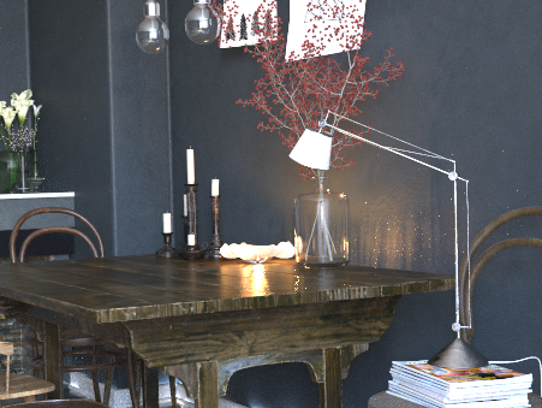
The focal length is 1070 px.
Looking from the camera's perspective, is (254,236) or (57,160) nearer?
(254,236)

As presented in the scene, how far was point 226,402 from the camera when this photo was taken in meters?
4.48

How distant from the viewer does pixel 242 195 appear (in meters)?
4.35

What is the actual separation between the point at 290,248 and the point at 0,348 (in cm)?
104

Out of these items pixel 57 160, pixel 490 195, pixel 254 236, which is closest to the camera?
pixel 490 195

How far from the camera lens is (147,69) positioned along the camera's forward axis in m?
4.84

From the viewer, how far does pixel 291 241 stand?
13.3 ft

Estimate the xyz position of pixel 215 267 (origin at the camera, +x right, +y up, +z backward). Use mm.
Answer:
(-182, -209, -3493)

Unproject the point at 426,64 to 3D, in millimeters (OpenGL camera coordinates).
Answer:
(478, 431, -3333)

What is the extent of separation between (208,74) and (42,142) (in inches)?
54.1

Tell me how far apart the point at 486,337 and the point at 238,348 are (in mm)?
790

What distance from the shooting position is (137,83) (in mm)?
4814

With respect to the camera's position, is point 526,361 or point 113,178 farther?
point 113,178

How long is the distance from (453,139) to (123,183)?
6.45 feet

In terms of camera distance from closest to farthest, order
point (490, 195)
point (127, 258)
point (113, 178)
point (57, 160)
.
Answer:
point (490, 195), point (127, 258), point (113, 178), point (57, 160)

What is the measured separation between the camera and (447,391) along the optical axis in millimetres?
2506

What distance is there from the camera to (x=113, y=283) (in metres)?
3.04

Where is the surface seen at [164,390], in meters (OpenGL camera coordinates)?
(-0.49, -0.86, -4.87)

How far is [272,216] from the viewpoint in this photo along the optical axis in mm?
4156

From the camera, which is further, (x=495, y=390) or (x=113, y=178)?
(x=113, y=178)

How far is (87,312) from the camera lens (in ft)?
8.07

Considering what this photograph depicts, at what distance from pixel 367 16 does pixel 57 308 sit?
5.10 ft

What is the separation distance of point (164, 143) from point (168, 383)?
1104 mm
